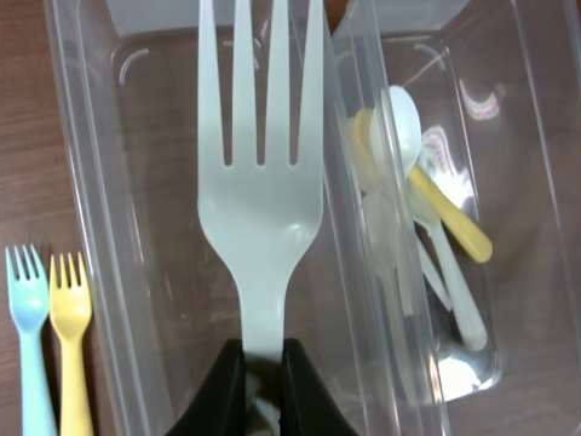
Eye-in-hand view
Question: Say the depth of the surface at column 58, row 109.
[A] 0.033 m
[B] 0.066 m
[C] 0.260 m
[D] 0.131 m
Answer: C

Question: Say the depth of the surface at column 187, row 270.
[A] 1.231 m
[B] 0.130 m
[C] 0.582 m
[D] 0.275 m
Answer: D

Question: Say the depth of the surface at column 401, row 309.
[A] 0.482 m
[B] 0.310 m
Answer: B

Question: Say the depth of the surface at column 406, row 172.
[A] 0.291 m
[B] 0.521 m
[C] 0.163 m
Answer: A

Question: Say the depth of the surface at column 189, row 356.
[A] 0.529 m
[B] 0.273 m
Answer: B

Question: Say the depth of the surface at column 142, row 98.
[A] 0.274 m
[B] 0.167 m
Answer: A

